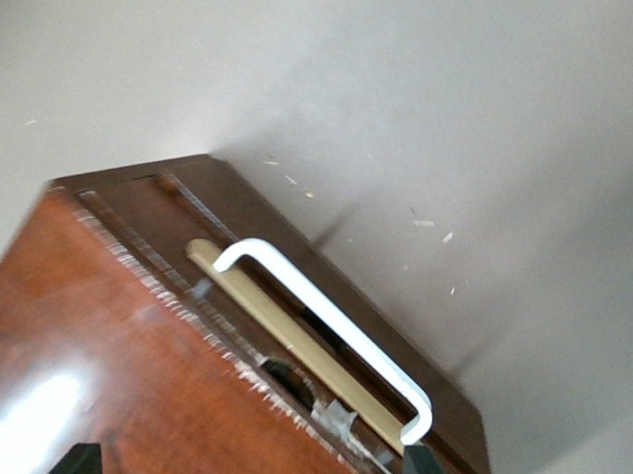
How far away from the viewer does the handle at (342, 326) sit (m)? 0.305
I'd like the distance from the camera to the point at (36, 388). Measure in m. 0.298
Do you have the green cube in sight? no
